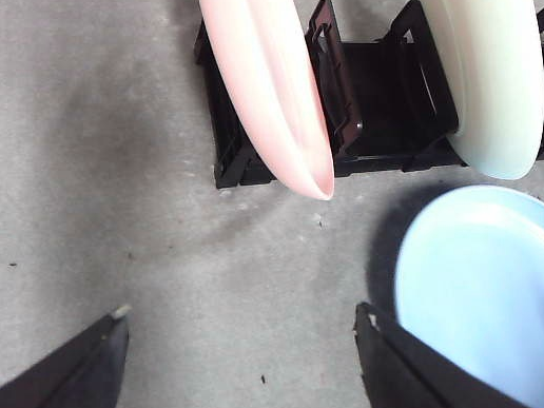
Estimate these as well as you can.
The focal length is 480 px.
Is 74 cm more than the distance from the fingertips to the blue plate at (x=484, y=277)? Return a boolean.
True
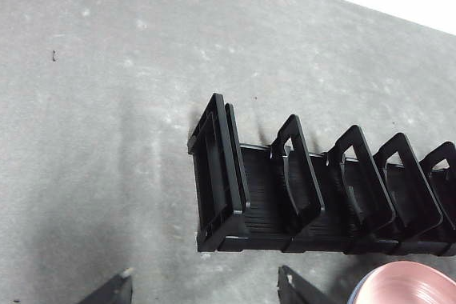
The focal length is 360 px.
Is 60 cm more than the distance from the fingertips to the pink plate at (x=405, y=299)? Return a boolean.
True
